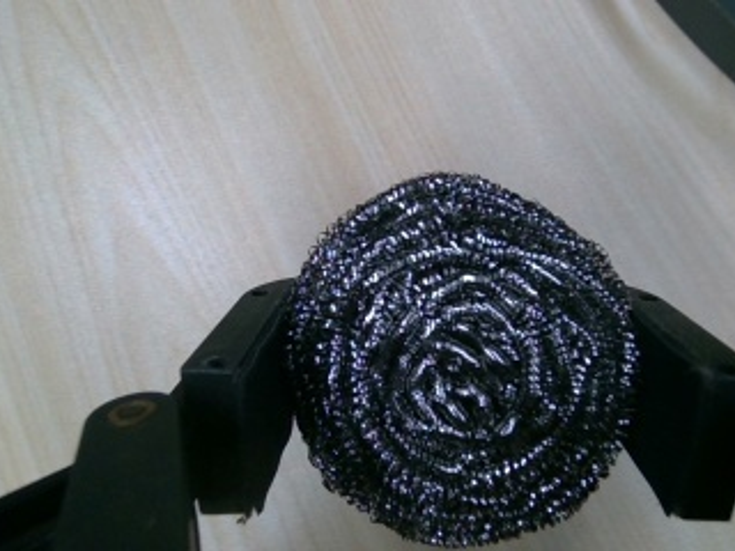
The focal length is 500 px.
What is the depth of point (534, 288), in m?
0.074
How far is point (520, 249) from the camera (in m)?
0.074
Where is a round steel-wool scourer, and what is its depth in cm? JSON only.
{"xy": [462, 350], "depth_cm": 7.3}
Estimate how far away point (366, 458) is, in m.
0.076
